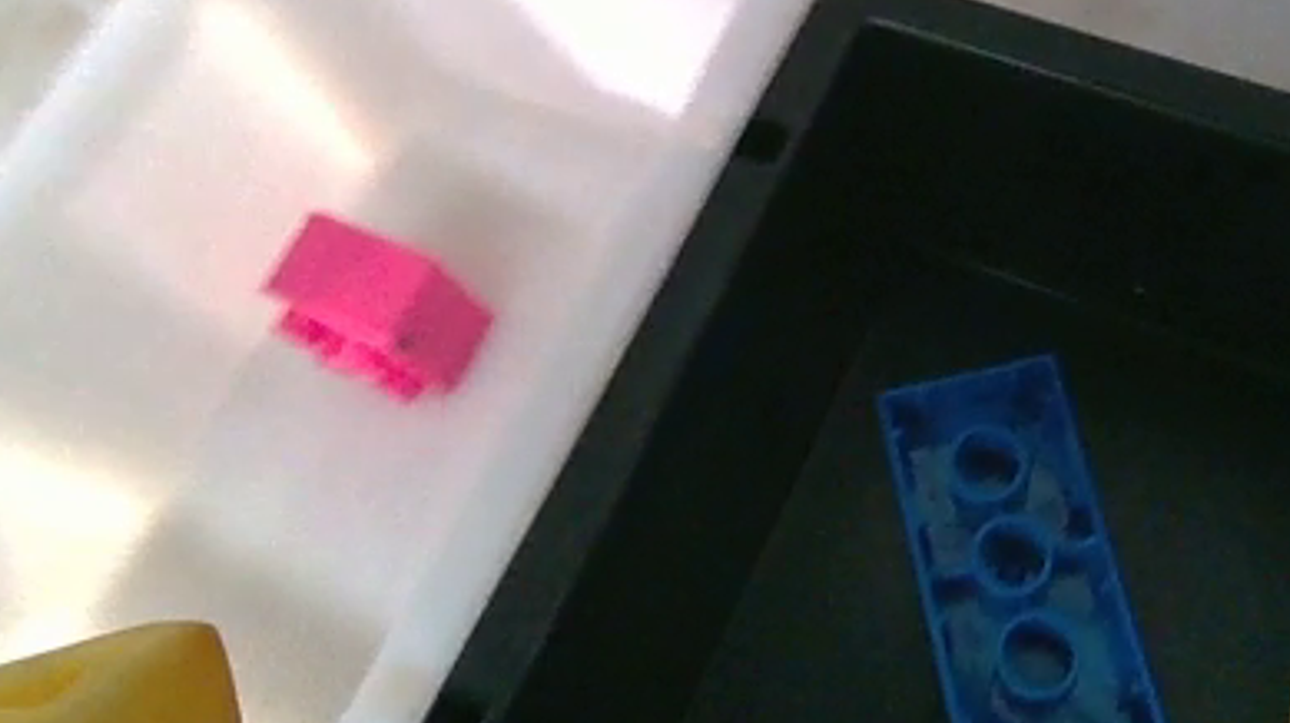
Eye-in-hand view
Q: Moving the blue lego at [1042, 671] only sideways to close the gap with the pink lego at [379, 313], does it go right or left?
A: left
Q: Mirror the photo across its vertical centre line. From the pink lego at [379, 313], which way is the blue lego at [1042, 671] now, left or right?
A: left
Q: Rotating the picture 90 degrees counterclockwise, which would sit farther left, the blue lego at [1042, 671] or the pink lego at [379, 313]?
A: the pink lego
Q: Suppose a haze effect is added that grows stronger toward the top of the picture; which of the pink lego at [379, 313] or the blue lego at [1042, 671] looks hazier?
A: the pink lego
